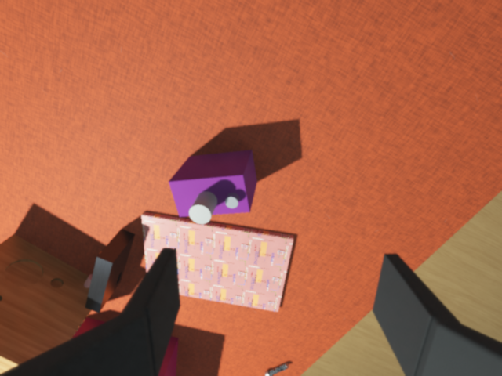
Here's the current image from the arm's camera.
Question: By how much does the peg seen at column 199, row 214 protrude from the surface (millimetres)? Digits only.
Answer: 31

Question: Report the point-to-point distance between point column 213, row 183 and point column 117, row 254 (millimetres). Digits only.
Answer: 217

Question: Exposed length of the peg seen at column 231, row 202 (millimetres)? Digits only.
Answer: 10

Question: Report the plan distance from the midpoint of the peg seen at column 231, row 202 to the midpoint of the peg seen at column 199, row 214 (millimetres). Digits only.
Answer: 31

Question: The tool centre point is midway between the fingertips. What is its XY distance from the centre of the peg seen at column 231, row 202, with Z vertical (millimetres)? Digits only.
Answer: 111

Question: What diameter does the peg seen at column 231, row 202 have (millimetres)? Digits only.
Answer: 15

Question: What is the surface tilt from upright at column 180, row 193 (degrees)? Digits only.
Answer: 90

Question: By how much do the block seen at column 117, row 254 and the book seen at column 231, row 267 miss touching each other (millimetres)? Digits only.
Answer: 19

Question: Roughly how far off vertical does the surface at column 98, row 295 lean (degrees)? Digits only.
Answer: 89

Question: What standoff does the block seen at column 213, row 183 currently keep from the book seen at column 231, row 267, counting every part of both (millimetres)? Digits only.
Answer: 58

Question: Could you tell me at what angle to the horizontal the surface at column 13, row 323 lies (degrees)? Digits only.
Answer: 90

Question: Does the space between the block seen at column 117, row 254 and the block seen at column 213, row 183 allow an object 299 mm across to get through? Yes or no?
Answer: no

